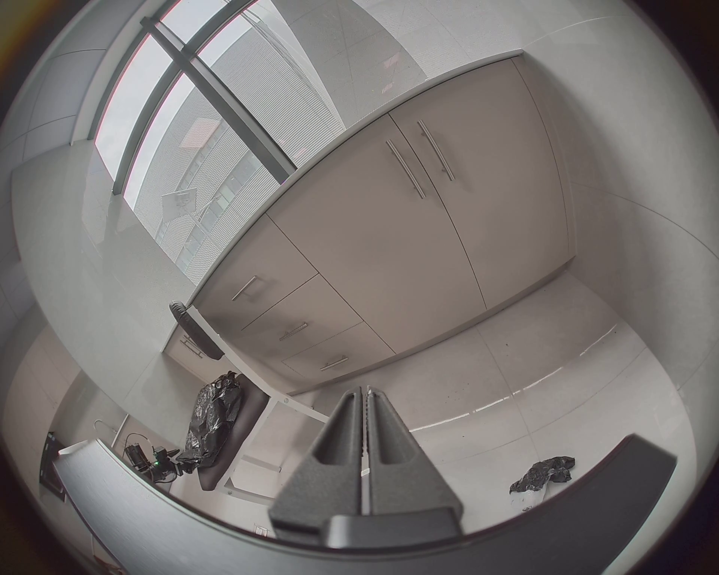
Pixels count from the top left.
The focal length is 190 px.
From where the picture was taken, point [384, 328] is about 64.1 centimetres away.
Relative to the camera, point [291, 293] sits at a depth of 57.8 centimetres.
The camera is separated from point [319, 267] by 52.8 centimetres.
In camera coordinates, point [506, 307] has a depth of 65.0 centimetres.
